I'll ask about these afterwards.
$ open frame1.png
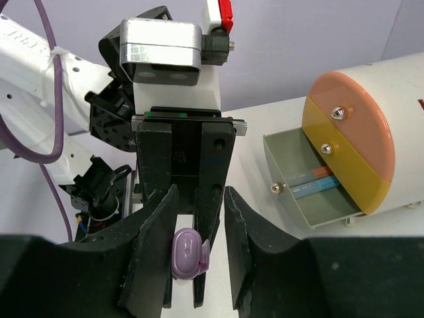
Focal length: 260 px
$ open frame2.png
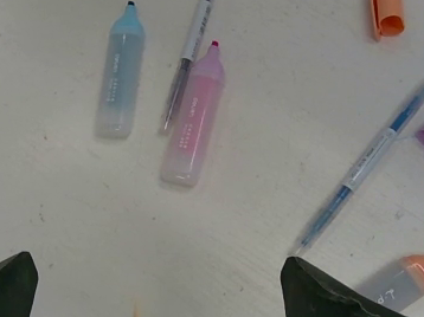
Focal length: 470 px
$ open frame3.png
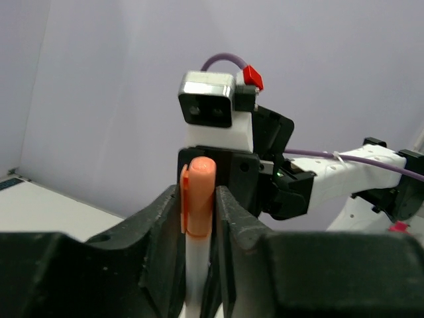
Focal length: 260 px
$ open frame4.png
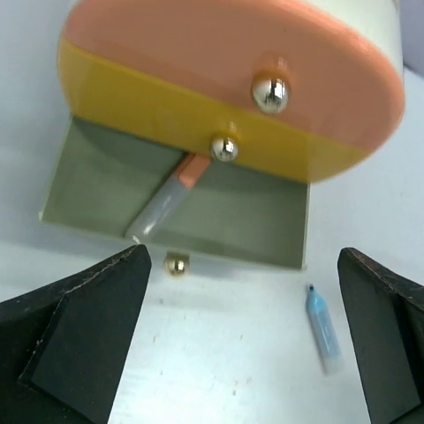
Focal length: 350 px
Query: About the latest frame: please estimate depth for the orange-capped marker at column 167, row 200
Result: 339 mm
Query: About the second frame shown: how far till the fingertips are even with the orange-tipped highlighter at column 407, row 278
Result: 56 mm
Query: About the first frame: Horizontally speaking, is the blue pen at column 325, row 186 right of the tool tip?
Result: yes
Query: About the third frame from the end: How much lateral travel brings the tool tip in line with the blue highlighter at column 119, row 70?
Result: left 33 mm
